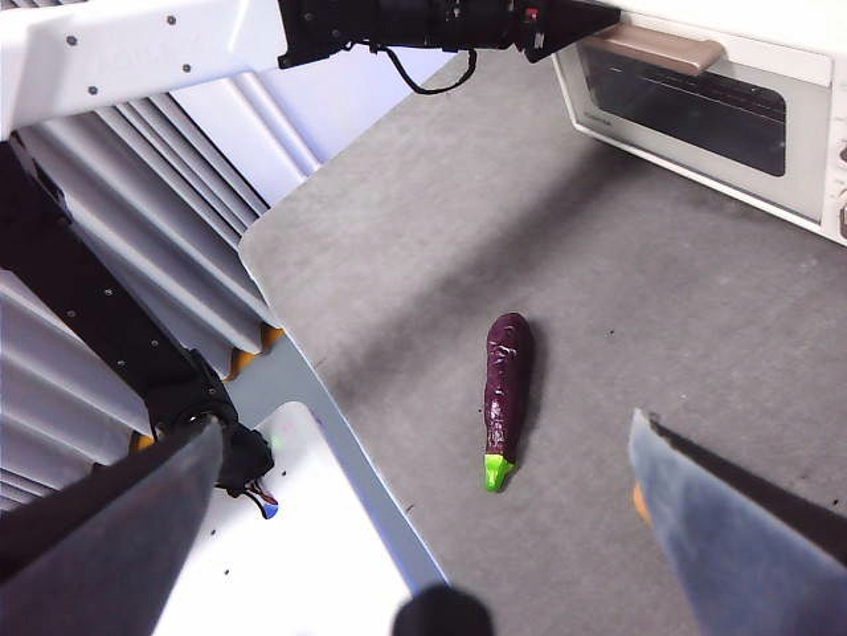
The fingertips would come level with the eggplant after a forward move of 37 cm.
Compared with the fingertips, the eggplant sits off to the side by 6 cm to the right.
